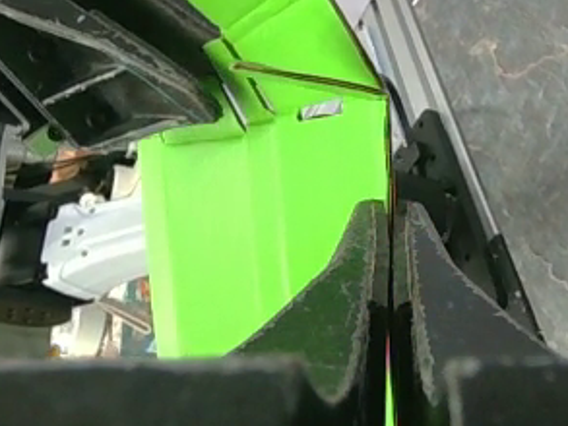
The distance from the camera to the point at column 371, row 144 is 0.156m.
The distance from the camera to the point at column 441, row 345 is 0.080m.
Between the point at column 4, row 221 and the point at column 187, row 4, the object deeper in the scene is the point at column 4, row 221.
The point at column 220, row 231 sits 0.207m from the camera.
In camera coordinates, the point at column 313, row 49 has a depth of 0.167m.
Seen from the camera, the point at column 206, row 169 lies at a depth of 0.218m.
